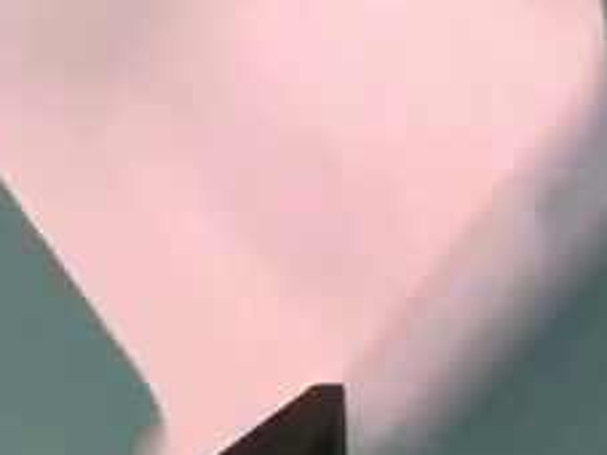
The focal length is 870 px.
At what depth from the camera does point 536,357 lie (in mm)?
214

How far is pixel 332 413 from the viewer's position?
0.09 meters

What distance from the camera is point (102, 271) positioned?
0.24 m

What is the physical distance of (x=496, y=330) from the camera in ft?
0.72

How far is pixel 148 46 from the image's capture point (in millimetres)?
298

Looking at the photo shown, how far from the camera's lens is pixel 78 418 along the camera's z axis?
0.988 ft

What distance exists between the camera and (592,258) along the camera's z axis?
20.9cm

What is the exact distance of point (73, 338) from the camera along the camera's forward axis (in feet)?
1.01

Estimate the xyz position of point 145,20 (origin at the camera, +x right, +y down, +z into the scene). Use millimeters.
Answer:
(-51, -69, 300)

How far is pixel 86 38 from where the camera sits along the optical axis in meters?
0.31
